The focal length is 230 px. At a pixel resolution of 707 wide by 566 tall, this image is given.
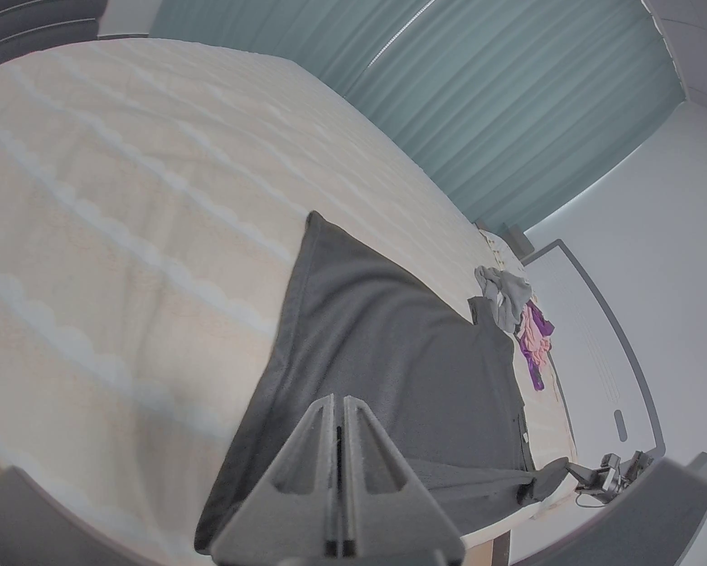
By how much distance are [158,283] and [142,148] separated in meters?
0.149

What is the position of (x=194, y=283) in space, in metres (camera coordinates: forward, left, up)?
(0.144, 0.111, 0.000)

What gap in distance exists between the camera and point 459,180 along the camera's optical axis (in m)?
1.592

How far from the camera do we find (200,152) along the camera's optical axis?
0.204m

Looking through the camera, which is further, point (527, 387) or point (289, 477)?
point (527, 387)

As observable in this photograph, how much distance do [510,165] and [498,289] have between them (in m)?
1.376

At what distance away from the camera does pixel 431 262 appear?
47.7 centimetres

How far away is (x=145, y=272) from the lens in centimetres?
12.1

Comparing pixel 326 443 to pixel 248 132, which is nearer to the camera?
pixel 326 443

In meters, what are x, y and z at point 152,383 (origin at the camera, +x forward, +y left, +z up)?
(0.098, 0.110, -0.056)

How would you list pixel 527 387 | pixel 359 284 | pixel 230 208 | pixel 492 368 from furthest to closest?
pixel 527 387 > pixel 492 368 > pixel 359 284 > pixel 230 208

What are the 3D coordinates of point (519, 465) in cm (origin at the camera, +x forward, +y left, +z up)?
(31.6, -31.6, -33.8)

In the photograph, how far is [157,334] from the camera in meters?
0.111

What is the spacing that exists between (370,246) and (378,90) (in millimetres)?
1483

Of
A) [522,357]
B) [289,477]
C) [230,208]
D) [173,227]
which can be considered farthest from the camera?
[522,357]

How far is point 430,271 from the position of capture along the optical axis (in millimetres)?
449

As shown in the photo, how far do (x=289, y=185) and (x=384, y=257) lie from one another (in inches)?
6.38

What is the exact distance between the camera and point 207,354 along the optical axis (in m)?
0.128

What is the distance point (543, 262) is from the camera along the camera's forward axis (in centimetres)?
148.3

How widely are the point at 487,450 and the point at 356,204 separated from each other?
1.418 ft

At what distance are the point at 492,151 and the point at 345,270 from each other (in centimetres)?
178.1

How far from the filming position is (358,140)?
25.72 inches

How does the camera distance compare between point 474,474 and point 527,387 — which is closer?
point 474,474
